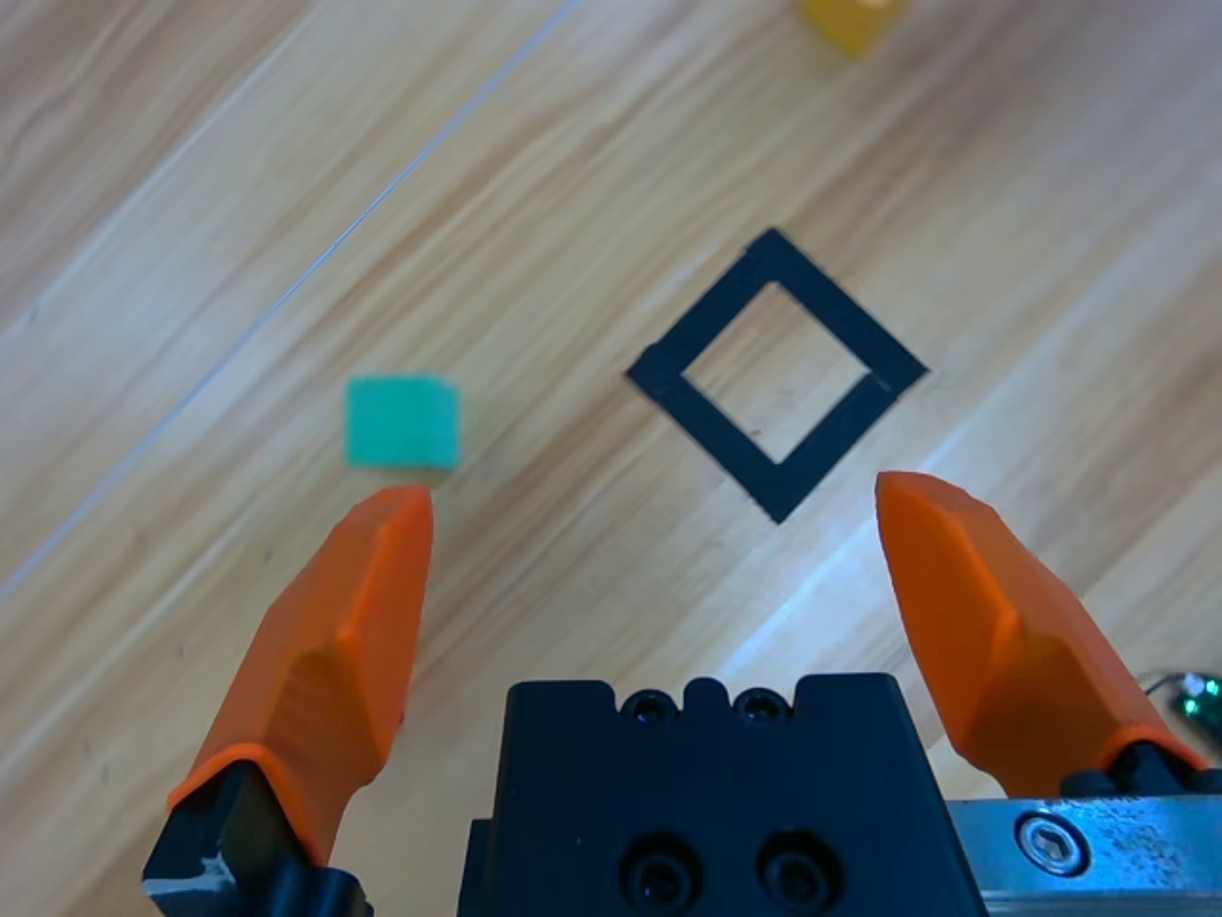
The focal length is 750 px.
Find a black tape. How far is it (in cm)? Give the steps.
Pixel: (774, 258)
Opposite edges: (701, 299), (852, 445)
Size in the image = √((852 − 701)² + (445 − 299)²) = 210 px
True size ≈ 10.0 cm
Distance from the camera = focal length × true size ÷ size in the image = 750 × 10.0 ÷ 210 = 35.7 cm
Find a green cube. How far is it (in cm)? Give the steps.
Pixel: (401, 415)
Opposite edges: (348, 423), (459, 423)
Size in the image = 459 − 348 = 111 px
True size ≈ 5.1 cm
Distance from the camera = focal length × true size ÷ size in the image = 750 × 5.1 ÷ 111 = 34.5 cm
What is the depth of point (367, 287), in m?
0.380
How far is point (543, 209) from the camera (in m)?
0.374
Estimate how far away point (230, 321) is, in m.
0.386
